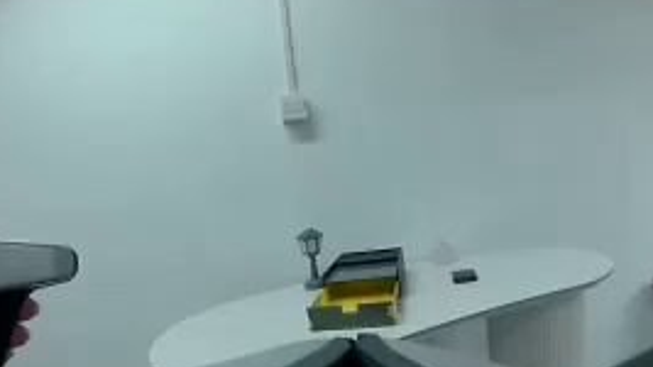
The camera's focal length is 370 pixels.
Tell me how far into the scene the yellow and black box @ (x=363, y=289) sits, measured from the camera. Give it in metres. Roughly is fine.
0.93 m
